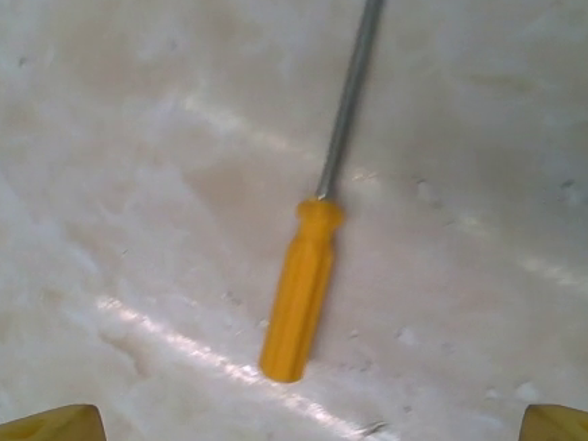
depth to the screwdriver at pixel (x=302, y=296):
0.193 meters.
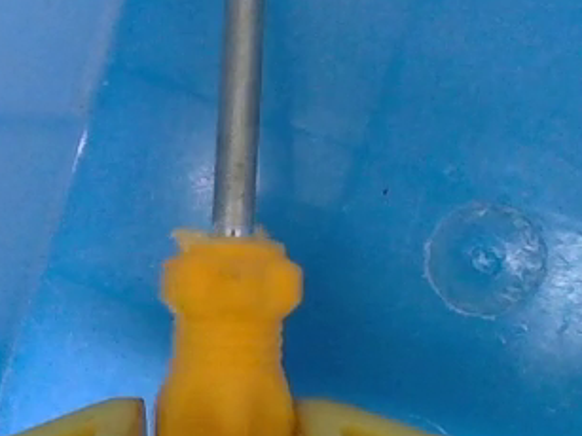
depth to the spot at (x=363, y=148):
0.112 meters.
